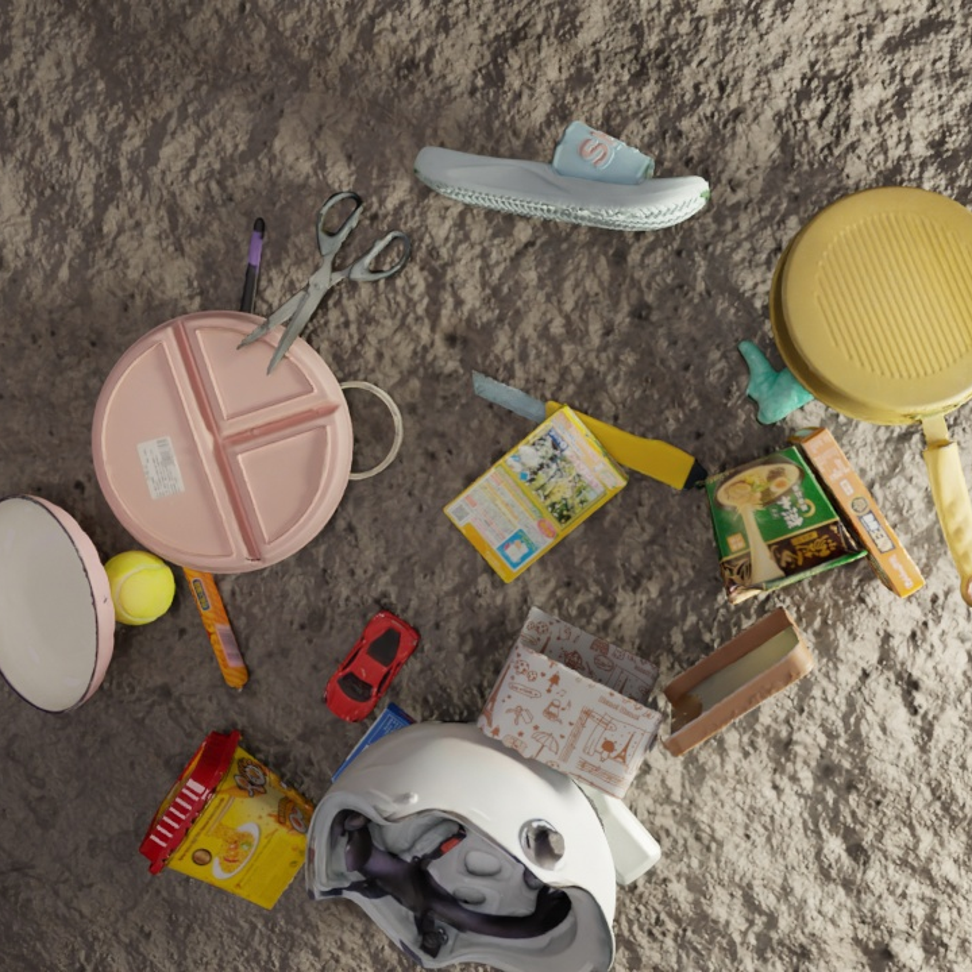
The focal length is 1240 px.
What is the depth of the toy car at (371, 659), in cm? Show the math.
Edges: (404, 620), (337, 717)
Actual size ~ 10.4 cm
Size in pixels = sqrt((404 - 337)**2 + (717 - 620)**2) = 118 px
Distance = focal length * actual size / size in pixels = 1240 * 10.4 / 118 = 109.3 cm
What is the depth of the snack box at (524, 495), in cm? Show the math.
Edges: (475, 548), (598, 441)
Actual size ~ 14.0 cm
Size in pixels = sqrt((598 - 475)**2 + (548 - 441)**2) = 163 px
Distance = focal length * actual size / size in pixels = 1240 * 14.0 / 163 = 106.5 cm
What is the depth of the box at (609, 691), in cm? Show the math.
Edges: (502, 668), (811, 670)
Actual size ~ 25.1 cm
Size in pixels = sqrt((811 - 502)**2 + (670 - 668)**2) = 309 px
Distance = focal length * actual size / size in pixels = 1240 * 25.1 / 309 = 100.7 cm
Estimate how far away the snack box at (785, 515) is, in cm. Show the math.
Edges: (729, 600), (863, 549)
Actual size ~ 11.9 cm
Size in pixels = sqrt((863 - 729)**2 + (600 - 549)**2) = 143 px
Distance = focal length * actual size / size in pixels = 1240 * 11.9 / 143 = 103.2 cm
